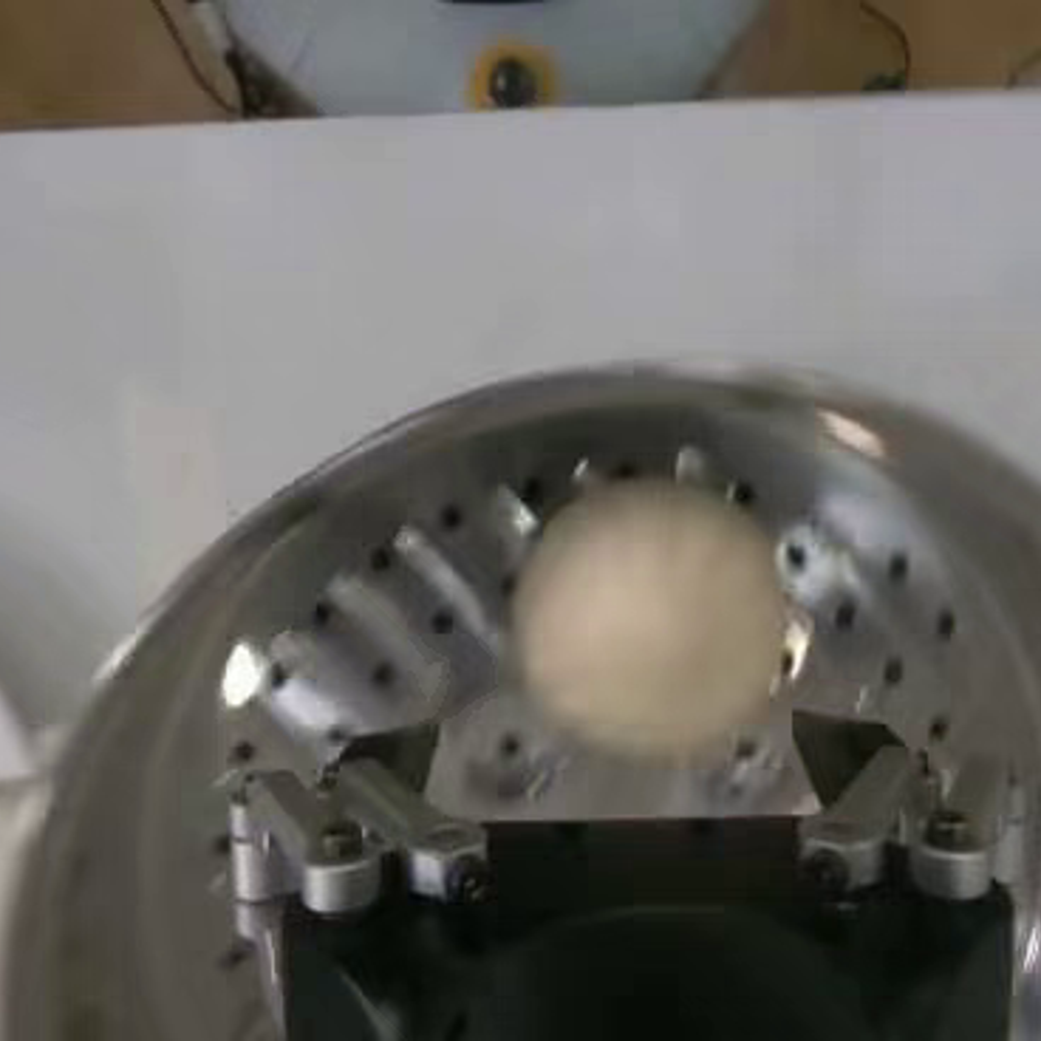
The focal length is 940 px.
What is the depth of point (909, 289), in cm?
43.2
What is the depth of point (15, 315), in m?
0.38
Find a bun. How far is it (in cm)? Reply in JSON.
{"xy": [649, 620], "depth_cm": 23.6}
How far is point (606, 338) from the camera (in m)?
0.42
